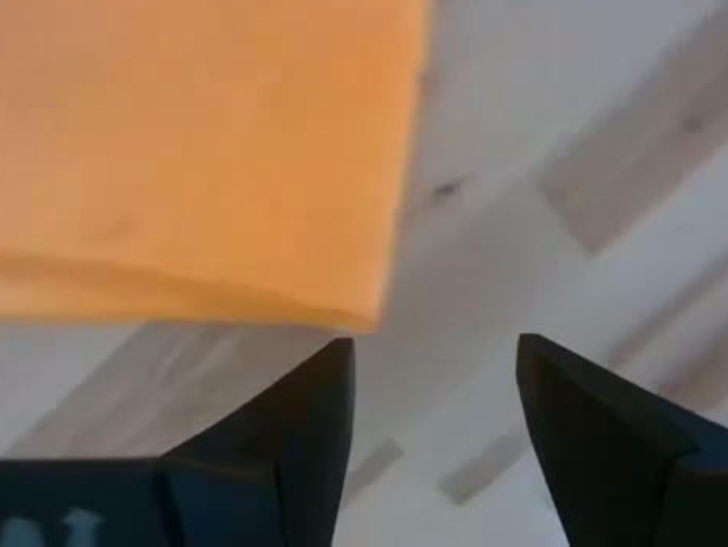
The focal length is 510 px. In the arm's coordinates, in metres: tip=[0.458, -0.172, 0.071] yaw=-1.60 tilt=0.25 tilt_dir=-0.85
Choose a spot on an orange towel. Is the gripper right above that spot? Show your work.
Orange towel: at (147, 130)
Where the gripper would land: (379, 290)
Offset right in the image: about -0.073 m
Offset up in the image: about 0.054 m
Image right, in the arm's axes = (cos(yaw), sin(yaw)) = (cos(-1.60), sin(-1.60)) = (-0.029, -1.000)
Image up, in the arm's axes = (-sin(yaw), cos(yaw)) = (1.000, -0.029)
Move = offset right * image right + offset up * image up = -0.073 * (-0.029, -1.000) + 0.054 * (1.000, -0.029) = (0.056, 0.071) m
Goal = tip + move = (0.458, -0.172) + (0.056, 0.071) = (0.514, -0.101) m
Distance to move = sqrt(0.056^2 + 0.071^2) = 0.090 m
Lined up (within 0.02 m)? 0.090 >= 0.02, so no
